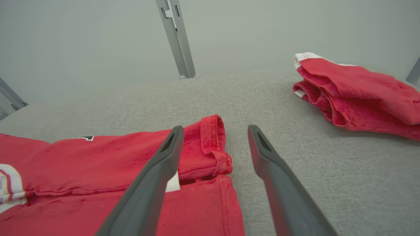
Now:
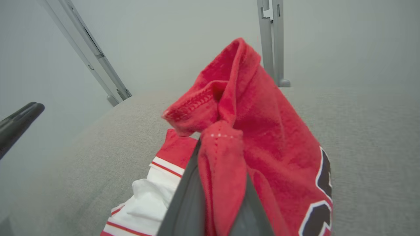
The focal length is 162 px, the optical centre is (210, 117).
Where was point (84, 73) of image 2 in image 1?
out of view
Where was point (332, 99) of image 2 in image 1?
[216, 81]
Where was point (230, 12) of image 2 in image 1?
[133, 12]
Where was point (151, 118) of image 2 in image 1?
[42, 124]
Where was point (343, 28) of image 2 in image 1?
[230, 27]
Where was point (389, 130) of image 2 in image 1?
[249, 96]
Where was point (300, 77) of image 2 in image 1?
[208, 71]
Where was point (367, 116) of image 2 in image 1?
[237, 89]
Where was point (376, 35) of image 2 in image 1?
[254, 32]
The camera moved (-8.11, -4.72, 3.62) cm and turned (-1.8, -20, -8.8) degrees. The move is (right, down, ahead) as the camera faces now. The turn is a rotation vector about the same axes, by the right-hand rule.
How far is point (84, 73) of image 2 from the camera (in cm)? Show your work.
In image 1: out of view, so can't triangulate
Depth by eye ≈ 97.7 cm
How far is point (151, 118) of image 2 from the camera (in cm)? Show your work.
In image 1: (42, 124)
Lens distortion: too large to triangulate
Depth by eye ≈ 41.7 cm
